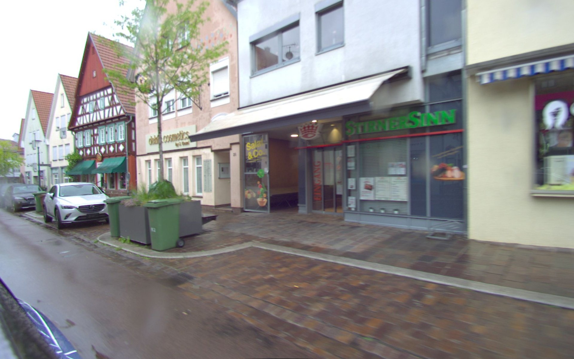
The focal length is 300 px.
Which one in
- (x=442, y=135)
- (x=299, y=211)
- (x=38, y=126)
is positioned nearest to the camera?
(x=442, y=135)

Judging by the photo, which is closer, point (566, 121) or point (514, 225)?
point (566, 121)

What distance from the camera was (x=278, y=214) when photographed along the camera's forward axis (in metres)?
10.7

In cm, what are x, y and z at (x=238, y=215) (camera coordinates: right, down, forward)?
(-173, 140, 1160)

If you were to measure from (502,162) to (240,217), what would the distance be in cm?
799

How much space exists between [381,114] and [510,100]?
286 centimetres

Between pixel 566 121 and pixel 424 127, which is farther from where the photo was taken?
pixel 424 127

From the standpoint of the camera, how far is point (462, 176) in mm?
6596

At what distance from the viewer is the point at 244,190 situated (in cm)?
1180

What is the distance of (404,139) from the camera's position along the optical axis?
7.58 metres

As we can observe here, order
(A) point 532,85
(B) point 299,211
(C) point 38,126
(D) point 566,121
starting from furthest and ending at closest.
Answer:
1. (C) point 38,126
2. (B) point 299,211
3. (A) point 532,85
4. (D) point 566,121

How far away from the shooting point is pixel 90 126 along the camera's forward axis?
24183mm

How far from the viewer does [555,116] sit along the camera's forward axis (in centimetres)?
517

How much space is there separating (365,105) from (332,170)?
4.82 m

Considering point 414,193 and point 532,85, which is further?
point 414,193

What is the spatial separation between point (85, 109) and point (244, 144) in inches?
790

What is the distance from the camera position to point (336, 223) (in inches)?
335

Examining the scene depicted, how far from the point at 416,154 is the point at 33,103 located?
150 feet

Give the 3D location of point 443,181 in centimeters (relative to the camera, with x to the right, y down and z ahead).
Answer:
(369, 7, 685)

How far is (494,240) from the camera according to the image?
19.3 ft

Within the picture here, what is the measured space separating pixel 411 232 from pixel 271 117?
4282mm

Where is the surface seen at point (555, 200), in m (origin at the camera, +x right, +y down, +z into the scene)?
(4.86, 0.38, 5.31)

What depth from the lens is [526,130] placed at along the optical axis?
5.56 metres
